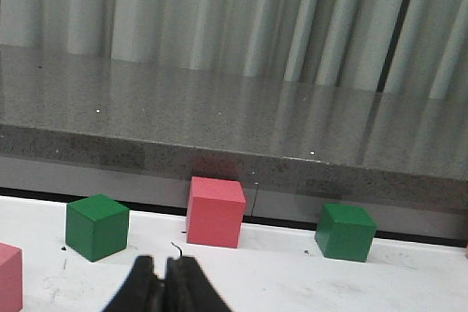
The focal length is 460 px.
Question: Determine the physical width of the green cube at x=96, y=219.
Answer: about 6.3 cm

